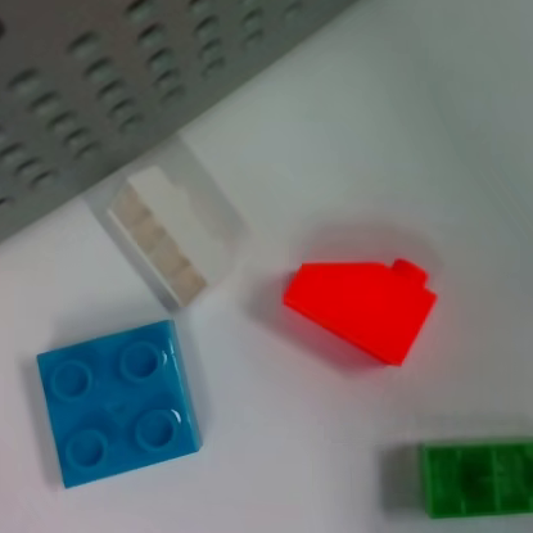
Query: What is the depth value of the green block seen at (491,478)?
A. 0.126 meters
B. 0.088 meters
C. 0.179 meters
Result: C
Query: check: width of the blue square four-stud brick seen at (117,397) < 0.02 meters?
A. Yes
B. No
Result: B
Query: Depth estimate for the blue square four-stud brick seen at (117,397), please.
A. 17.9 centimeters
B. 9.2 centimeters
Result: A
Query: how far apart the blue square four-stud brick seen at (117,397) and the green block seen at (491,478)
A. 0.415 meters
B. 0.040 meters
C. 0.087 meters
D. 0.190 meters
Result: C
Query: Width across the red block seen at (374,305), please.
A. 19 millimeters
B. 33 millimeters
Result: A
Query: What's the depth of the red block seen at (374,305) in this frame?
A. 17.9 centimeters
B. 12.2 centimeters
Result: A
